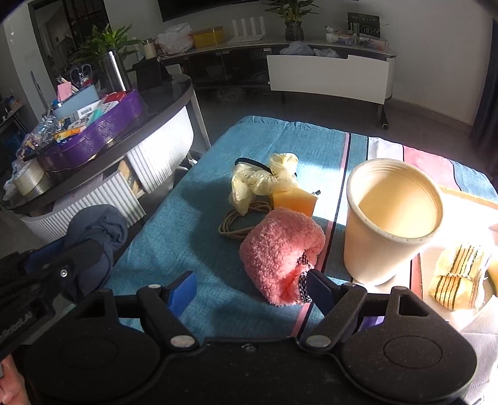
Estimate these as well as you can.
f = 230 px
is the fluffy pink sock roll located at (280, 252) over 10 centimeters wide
Nope
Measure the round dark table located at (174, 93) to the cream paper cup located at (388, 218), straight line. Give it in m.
0.58
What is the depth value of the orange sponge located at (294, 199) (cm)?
24
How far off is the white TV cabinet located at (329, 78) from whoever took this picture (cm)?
90
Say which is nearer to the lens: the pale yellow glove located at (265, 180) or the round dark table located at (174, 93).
pale yellow glove
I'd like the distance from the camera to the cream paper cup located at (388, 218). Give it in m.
0.19
